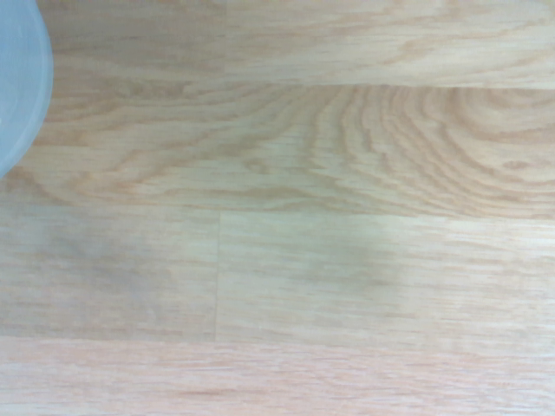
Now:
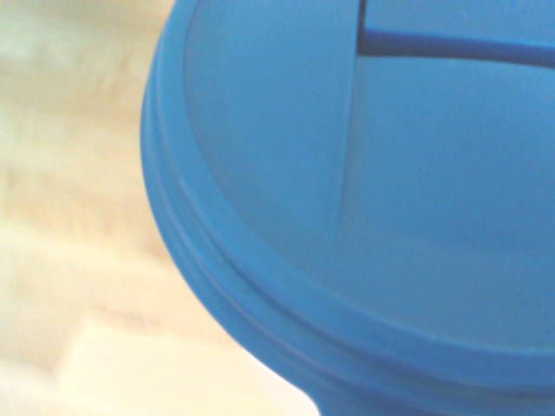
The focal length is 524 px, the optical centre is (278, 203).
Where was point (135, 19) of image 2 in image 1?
out of view
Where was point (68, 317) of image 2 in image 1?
out of view
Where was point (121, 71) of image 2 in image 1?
out of view
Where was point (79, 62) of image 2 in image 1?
out of view
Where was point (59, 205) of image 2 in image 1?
out of view
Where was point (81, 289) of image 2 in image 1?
out of view
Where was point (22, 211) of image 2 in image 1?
out of view
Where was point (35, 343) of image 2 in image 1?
out of view
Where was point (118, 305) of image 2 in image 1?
out of view
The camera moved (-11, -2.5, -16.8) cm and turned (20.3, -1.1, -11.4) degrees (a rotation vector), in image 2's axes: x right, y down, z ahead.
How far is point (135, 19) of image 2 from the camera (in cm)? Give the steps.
Same point in image 1: out of view, so can't triangulate
Depth by eye ~ 47.4 cm
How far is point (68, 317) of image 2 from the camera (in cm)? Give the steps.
Same point in image 1: out of view, so can't triangulate
Depth by eye ~ 36.9 cm
